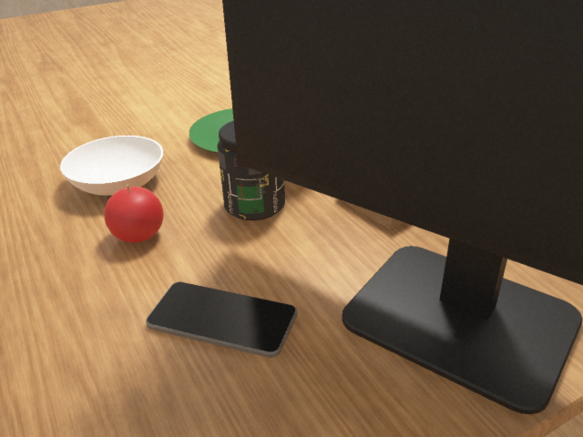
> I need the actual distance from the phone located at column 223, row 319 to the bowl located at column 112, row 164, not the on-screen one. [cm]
approx 41.7 cm
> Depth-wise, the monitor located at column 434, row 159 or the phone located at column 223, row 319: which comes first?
The monitor is nearer.
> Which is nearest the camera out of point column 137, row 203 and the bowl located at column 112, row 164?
Should be point column 137, row 203.
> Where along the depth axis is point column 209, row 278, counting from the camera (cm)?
68.1 cm from the camera.
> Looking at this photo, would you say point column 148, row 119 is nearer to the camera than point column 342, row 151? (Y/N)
N
